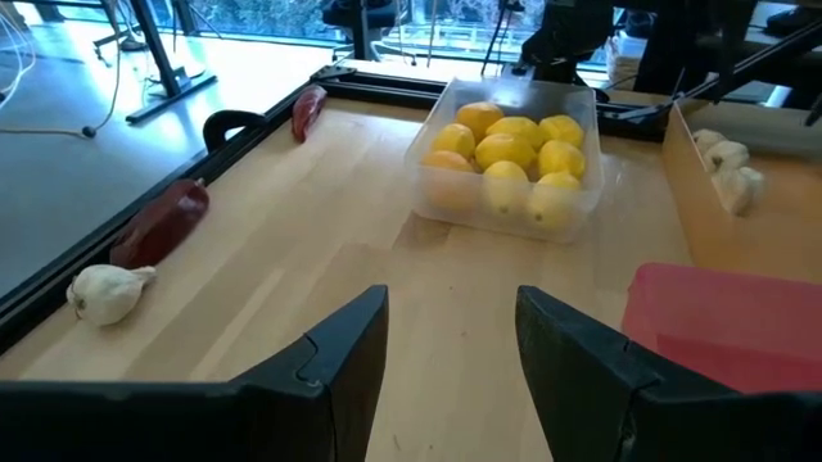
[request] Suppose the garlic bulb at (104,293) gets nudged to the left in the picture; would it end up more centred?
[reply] no
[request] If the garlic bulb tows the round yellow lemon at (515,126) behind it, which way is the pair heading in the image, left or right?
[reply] left
